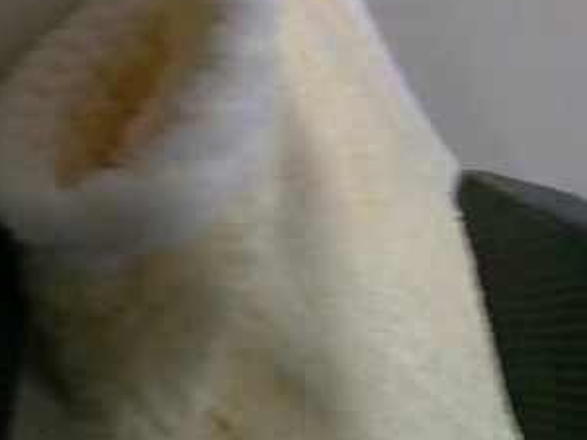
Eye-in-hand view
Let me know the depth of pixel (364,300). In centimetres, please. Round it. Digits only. 13
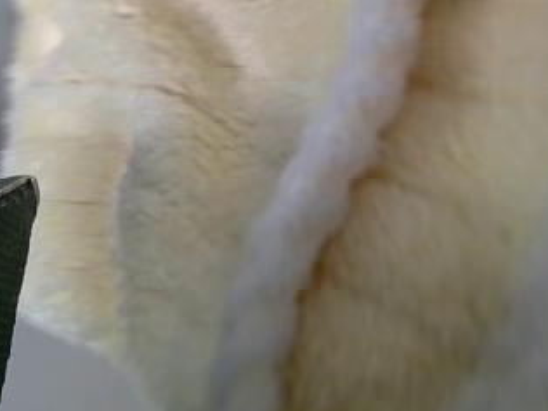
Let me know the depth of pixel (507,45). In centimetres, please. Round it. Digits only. 7
